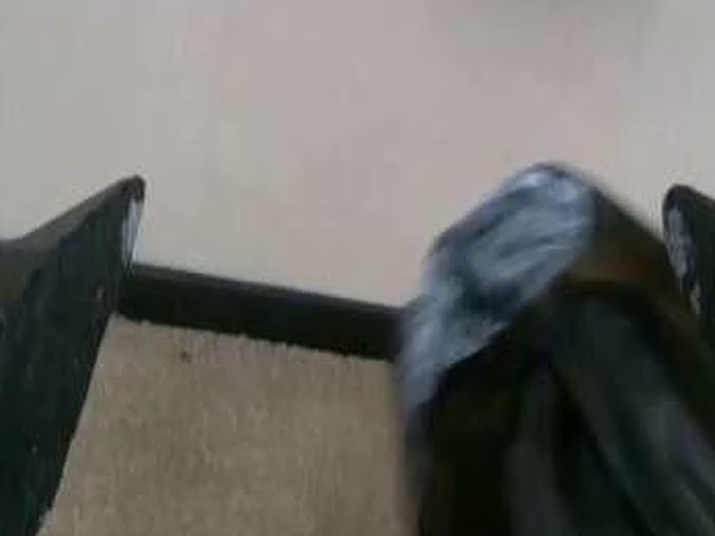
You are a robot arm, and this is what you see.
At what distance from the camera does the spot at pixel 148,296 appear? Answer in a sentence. The estimated depth of the spot at pixel 148,296 from the camera is 64.8 cm.
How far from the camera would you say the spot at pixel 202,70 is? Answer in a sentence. The camera is separated from the spot at pixel 202,70 by 55.6 cm.
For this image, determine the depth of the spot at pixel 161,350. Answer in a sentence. From where the picture was taken, the spot at pixel 161,350 is about 64.6 cm away.
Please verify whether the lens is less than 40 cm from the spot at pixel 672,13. no
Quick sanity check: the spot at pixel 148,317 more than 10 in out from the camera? yes
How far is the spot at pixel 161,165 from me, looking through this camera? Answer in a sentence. Measured from the camera, the spot at pixel 161,165 is 59.2 cm away.
